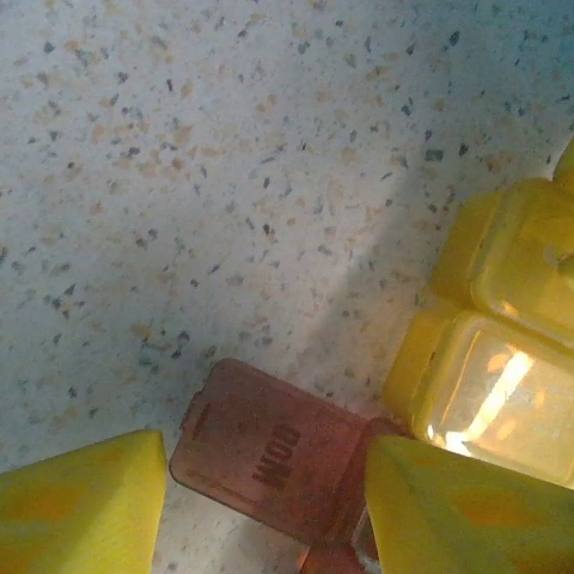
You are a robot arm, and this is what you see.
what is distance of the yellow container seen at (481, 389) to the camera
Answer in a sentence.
The yellow container seen at (481, 389) sits about 9.3 centimeters away.
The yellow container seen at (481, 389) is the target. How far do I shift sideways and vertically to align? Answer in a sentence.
Correction is 4.3 centimeters to the right and 1.2 centimeters up.
